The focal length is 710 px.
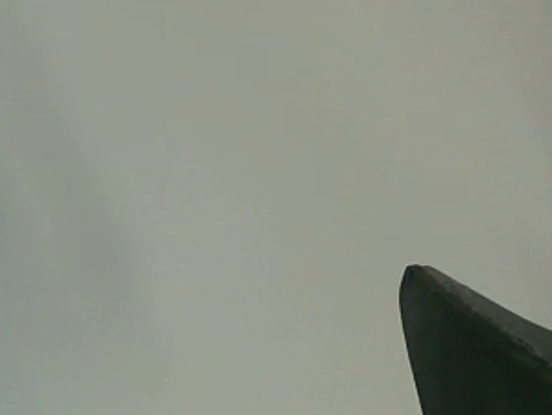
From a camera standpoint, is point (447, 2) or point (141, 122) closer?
point (141, 122)

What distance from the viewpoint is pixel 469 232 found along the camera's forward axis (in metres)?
0.477

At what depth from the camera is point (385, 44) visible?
475 millimetres

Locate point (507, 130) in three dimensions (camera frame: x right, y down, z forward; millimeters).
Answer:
(153, -53, 498)

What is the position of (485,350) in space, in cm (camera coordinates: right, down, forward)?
(3.1, 2.1, 11.2)

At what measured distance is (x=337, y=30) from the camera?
1.525 feet

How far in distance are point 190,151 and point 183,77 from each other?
4.6 centimetres

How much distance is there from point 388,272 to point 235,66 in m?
0.158

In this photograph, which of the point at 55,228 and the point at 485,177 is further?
the point at 485,177

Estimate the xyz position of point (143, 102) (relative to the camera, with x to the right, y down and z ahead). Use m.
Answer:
(-0.079, -0.062, 0.414)

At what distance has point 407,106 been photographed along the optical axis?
1.553 feet

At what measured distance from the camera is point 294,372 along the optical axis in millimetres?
423

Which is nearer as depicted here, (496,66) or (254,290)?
(254,290)

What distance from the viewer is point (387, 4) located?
48.0cm

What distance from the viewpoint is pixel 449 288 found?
13.4 cm

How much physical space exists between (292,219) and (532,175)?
17.6cm

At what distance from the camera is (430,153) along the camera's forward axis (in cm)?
47.4

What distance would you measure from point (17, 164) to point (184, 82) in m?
0.110

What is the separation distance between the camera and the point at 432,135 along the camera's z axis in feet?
1.564

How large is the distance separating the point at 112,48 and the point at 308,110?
0.414 feet

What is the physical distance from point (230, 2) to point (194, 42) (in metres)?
0.037
